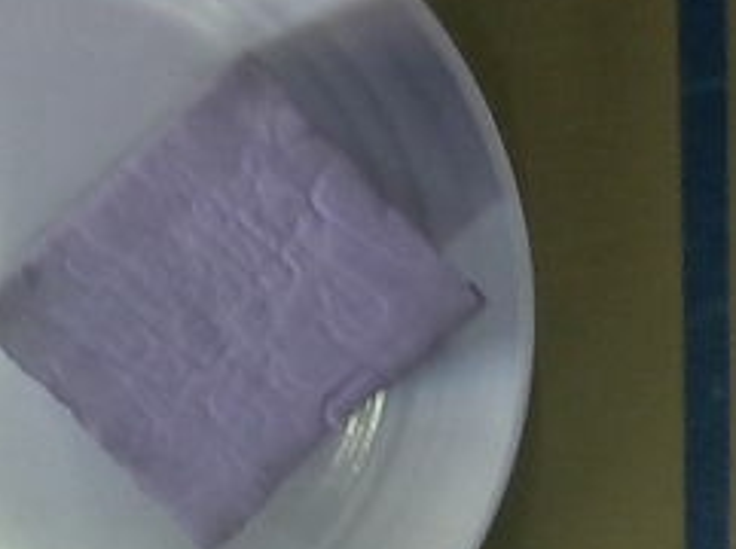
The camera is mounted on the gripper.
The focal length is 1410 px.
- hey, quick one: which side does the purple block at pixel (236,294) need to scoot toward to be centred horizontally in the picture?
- Right.
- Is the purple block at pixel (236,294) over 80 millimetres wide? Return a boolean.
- False
